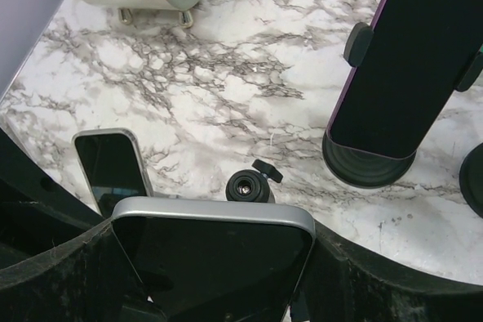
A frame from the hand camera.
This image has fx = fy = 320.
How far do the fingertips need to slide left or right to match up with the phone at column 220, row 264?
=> 0.4 centimetres right
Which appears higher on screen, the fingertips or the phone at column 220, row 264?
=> the fingertips
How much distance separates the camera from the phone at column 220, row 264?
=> about 12.8 centimetres
